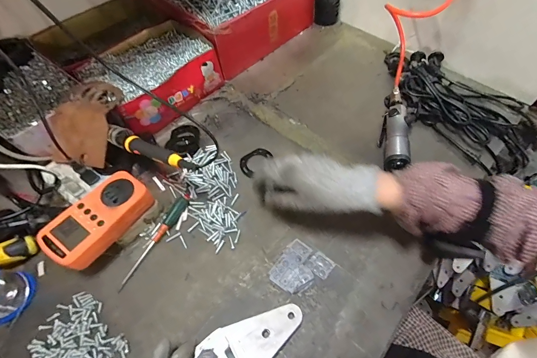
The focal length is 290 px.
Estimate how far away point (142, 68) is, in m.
0.505
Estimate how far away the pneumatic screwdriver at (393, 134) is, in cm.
53.1
